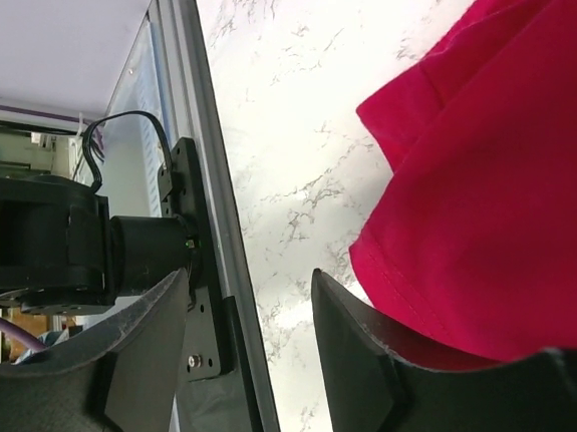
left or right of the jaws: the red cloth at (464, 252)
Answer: Should be right.
